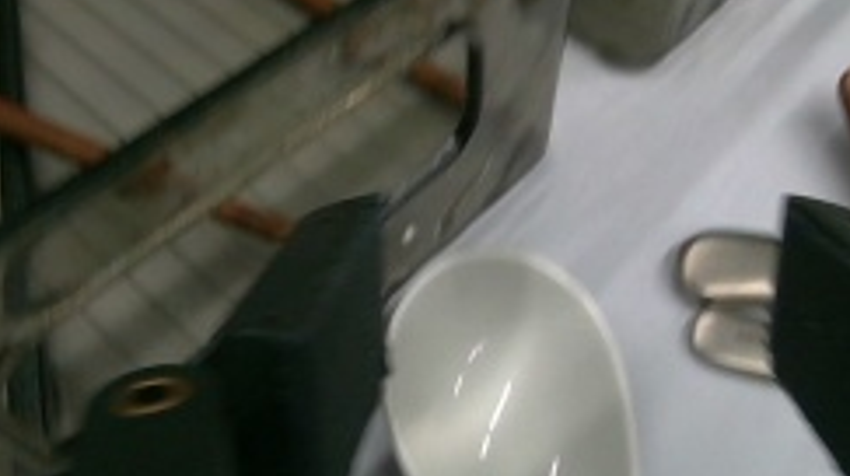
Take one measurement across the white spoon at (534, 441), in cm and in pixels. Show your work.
True span: about 4.1 cm
Edges: (397, 455), (630, 432)
Span in the image = sqrt((630 - 397)^2 + (455 - 432)^2) = 234 px
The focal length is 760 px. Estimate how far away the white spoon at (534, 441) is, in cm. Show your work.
Distance = focal length * true span / span in the image = 760 * 4.1 / 234 = 13.3 cm
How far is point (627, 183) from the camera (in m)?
0.18
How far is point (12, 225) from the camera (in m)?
0.07
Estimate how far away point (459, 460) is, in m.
0.13
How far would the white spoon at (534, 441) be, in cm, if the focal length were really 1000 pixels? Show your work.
Distance = focal length * true span / span in the image = 1000 * 4.1 / 234 = 17.5 cm
